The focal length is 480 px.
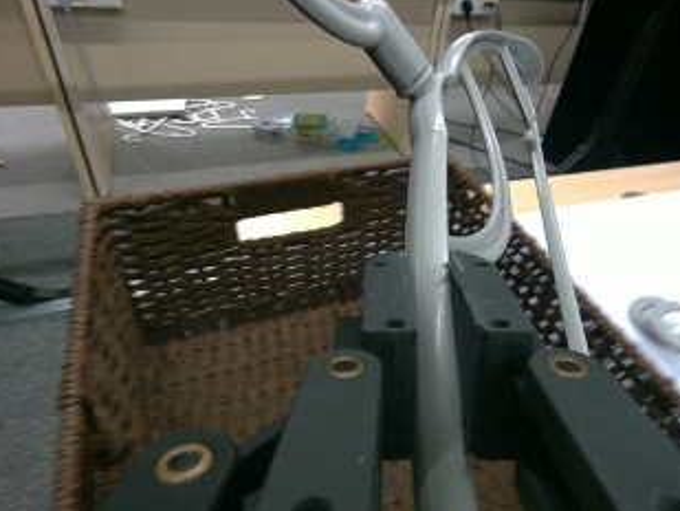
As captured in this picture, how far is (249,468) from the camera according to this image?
65 millimetres

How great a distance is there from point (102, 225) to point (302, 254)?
0.141m

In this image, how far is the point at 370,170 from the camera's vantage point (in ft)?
1.185

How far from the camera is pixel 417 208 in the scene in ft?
0.374

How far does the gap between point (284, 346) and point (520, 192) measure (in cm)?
39.3

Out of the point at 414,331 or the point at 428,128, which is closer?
the point at 414,331

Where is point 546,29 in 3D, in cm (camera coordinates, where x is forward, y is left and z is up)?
(174.6, -79.2, 86.4)

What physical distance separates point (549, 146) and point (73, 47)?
5.059ft

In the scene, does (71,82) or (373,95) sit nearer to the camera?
(71,82)

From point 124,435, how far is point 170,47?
58.47 inches

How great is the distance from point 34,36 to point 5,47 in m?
0.077

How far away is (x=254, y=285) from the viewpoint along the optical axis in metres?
0.384

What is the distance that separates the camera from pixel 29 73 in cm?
138.4

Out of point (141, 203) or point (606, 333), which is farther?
point (141, 203)

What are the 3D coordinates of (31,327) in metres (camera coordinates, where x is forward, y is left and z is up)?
(1.221, 0.742, -0.174)

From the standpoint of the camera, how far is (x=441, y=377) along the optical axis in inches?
3.44

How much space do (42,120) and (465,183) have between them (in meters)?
2.228

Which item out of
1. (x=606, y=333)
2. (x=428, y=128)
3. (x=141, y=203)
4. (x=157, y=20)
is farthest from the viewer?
(x=157, y=20)

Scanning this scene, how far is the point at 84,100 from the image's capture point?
1.501 metres

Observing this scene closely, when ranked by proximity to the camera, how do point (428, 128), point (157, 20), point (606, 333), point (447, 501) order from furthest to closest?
point (157, 20) → point (606, 333) → point (428, 128) → point (447, 501)

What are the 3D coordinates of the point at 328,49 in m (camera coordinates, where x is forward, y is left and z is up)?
(1.665, 0.034, 0.717)

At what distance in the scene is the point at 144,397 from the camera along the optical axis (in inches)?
12.28

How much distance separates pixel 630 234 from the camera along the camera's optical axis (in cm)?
51.6
